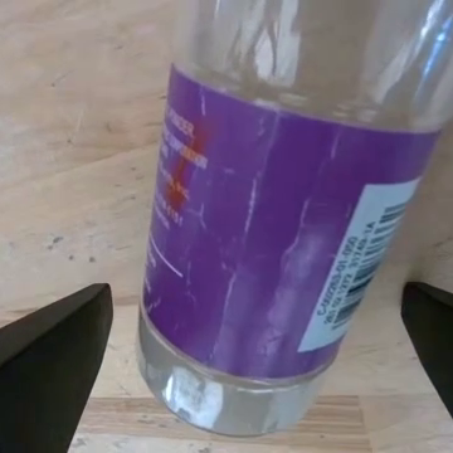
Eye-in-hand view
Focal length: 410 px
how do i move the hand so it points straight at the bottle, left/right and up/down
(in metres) Right: 0.004 meters, then up: 0.055 meters
